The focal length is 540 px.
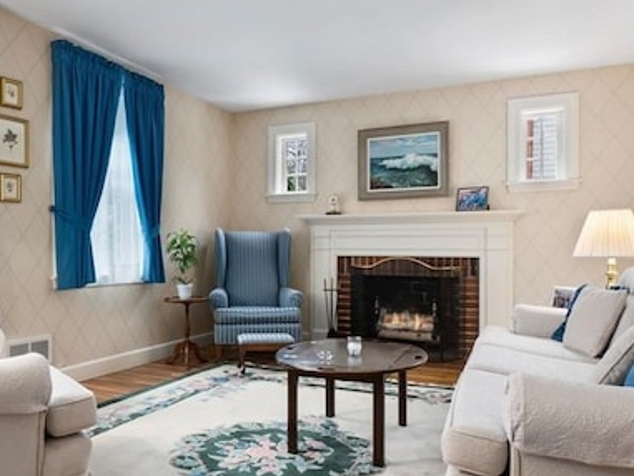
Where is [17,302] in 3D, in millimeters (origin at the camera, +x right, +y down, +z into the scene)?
(-2075, 443, 3546)

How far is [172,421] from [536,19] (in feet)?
11.9

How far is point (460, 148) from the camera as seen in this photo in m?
5.44

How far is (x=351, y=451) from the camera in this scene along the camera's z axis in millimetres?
2719

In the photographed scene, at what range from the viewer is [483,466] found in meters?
1.62

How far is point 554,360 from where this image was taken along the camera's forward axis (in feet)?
9.71

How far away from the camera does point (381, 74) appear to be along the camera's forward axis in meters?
5.05

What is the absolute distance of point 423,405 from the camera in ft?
11.8

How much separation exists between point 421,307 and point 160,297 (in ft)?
8.57

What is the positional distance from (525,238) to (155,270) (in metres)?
3.43

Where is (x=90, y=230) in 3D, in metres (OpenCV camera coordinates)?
(-1.80, -0.06, 4.14)

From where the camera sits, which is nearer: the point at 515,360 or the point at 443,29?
the point at 515,360

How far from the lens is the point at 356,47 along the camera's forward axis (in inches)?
172

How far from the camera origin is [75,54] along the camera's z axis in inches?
159

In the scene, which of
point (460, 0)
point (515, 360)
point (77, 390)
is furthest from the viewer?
point (460, 0)

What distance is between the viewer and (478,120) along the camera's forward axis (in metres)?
5.38

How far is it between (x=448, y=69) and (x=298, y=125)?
1.74m

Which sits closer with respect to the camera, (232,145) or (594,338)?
(594,338)

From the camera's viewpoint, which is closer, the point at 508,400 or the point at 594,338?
the point at 508,400

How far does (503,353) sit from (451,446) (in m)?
1.52

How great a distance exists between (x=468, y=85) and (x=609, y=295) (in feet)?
9.53

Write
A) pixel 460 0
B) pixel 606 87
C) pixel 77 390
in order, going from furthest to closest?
1. pixel 606 87
2. pixel 460 0
3. pixel 77 390

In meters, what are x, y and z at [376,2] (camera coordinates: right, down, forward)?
(0.38, -1.53, 3.63)
